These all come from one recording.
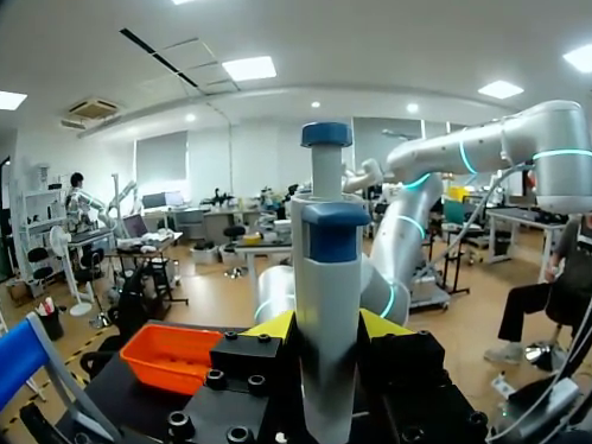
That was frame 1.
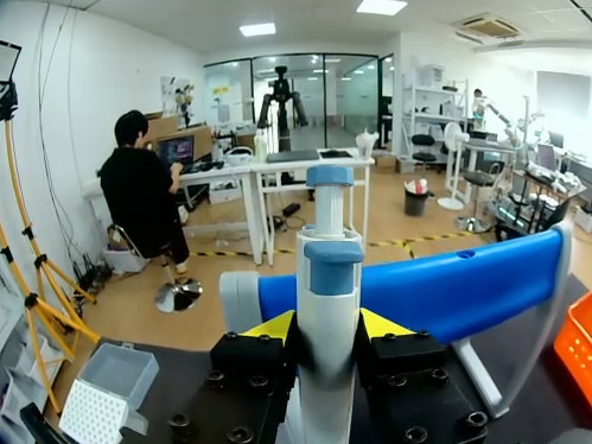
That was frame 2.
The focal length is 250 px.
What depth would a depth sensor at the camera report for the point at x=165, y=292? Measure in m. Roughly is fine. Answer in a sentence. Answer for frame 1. The depth is 2.5 m.
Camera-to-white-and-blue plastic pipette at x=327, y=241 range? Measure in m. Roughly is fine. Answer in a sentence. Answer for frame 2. Its depth is about 0.1 m.
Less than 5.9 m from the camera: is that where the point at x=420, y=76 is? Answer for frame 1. yes
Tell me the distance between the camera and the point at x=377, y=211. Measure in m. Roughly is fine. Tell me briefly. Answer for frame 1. Roughly 3.7 m from the viewpoint.
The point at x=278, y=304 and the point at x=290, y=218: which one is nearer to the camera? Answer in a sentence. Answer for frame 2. The point at x=278, y=304 is in front.
